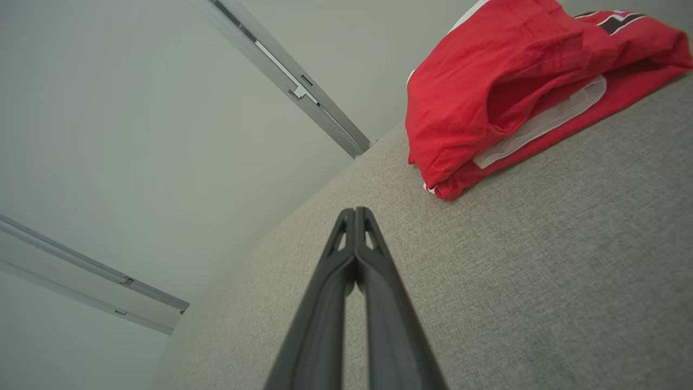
The z-distance from the camera to the garment seen at (509, 87) is 187 millimetres.
In the real scene, the garment seen at (509, 87) and the point at (541, 176) are separated by 71 millimetres, point to point.
In this image, the depth of the point at (563, 233) is roughly 165 millimetres.
